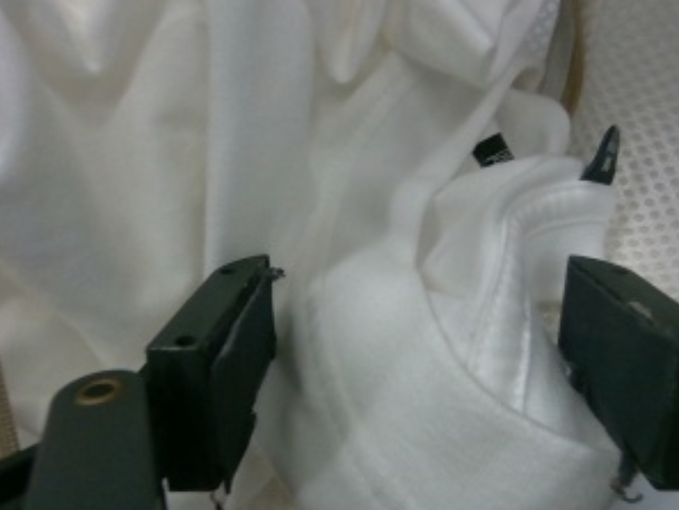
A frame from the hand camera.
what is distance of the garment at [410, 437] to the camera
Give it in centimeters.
8.5
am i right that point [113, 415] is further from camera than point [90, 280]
No
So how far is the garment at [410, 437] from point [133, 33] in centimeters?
9.1
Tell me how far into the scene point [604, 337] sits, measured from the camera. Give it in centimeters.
7.8
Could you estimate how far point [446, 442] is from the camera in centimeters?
8.2
